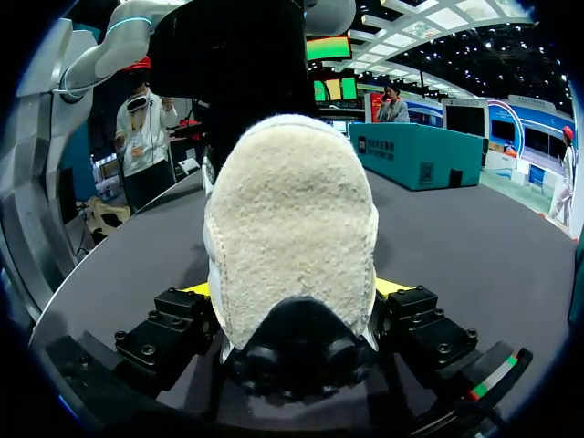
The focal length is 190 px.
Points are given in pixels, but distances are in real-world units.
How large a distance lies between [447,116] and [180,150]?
7783 mm

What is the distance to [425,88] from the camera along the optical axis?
535.0 cm

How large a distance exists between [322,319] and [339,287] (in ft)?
0.04

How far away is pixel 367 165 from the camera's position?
21.29 inches

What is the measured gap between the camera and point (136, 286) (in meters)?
0.14

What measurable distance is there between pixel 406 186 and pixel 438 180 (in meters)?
0.09

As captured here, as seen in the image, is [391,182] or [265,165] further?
[391,182]

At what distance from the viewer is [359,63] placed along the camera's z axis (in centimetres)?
525.6

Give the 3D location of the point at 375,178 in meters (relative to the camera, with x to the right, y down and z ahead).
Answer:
(0.206, -0.081, 0.454)

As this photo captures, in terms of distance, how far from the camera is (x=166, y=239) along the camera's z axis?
235 mm

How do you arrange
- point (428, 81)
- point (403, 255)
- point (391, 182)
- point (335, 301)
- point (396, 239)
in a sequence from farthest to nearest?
point (428, 81), point (391, 182), point (396, 239), point (403, 255), point (335, 301)

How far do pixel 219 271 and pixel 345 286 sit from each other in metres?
0.04

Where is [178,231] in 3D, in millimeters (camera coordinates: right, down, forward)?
(-176, 32, 256)

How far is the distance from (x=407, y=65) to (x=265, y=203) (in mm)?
8857

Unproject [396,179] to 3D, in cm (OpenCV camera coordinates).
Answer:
(23.8, -7.3, 40.0)

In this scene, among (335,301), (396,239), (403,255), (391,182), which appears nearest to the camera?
(335,301)

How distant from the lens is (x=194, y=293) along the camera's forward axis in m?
0.08

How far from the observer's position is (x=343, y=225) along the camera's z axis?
0.07m

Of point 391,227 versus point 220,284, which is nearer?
point 220,284

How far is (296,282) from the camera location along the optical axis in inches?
2.43

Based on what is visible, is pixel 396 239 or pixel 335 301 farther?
pixel 396 239

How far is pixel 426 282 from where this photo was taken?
13.3cm

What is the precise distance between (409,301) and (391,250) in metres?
0.13
